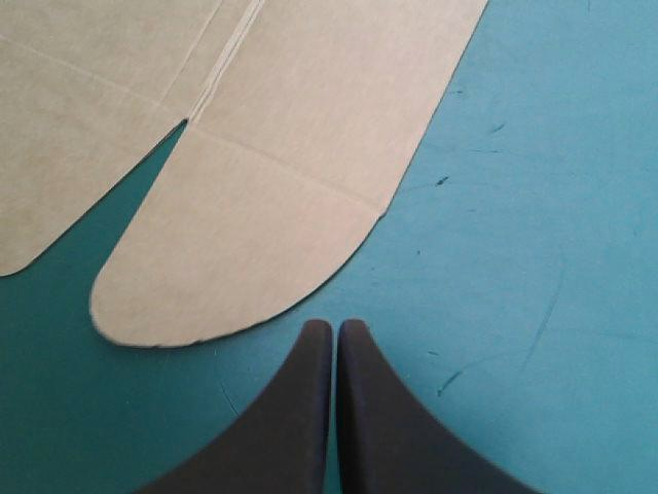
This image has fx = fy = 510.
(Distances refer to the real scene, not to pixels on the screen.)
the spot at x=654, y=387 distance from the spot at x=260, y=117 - 15.6 centimeters
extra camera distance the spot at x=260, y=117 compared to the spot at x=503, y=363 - 4.3 centimeters
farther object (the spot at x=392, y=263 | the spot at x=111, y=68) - the spot at x=111, y=68
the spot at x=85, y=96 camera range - 20.6 centimeters
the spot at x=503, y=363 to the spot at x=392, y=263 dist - 4.5 centimeters
